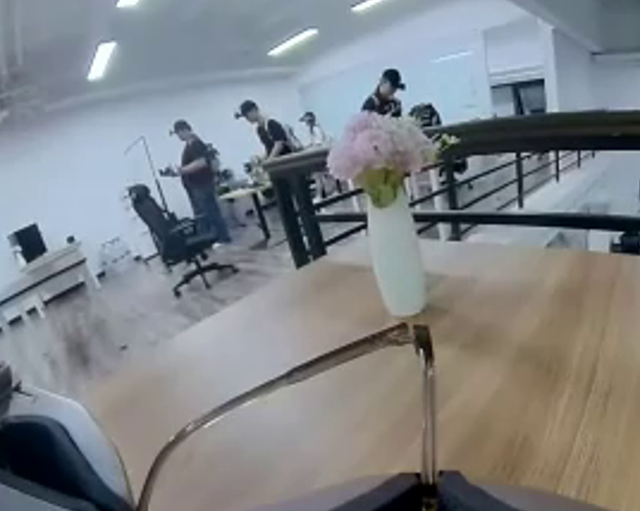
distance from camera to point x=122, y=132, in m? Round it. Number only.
5.1
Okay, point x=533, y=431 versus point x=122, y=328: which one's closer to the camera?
point x=533, y=431
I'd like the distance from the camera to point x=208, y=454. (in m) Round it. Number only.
0.4
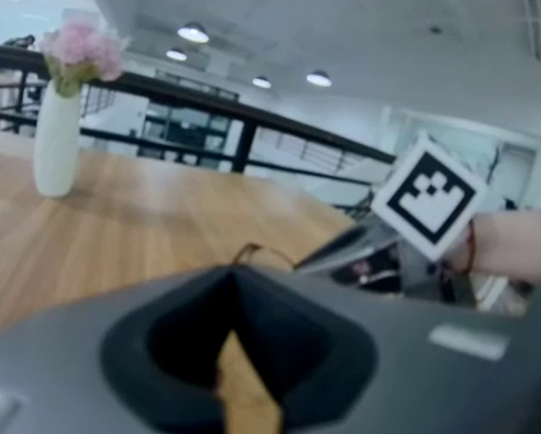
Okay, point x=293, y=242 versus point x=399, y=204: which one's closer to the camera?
point x=399, y=204
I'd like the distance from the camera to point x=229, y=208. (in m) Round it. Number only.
0.5
